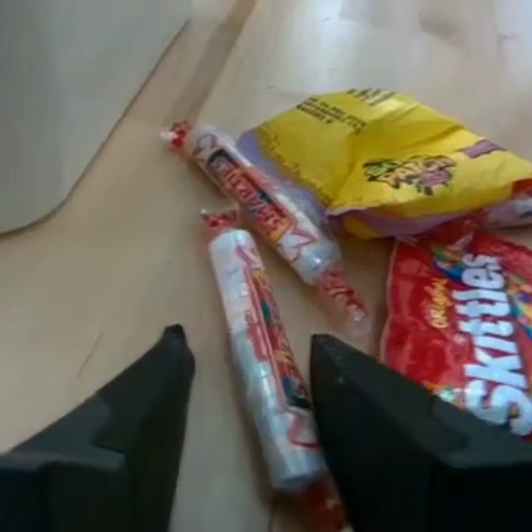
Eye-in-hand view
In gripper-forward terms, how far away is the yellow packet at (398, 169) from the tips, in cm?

3.3 cm

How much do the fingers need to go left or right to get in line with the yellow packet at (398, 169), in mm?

right: 41 mm

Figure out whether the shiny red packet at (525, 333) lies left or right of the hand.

right

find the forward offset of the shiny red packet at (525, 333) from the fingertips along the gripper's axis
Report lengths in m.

0.008 m

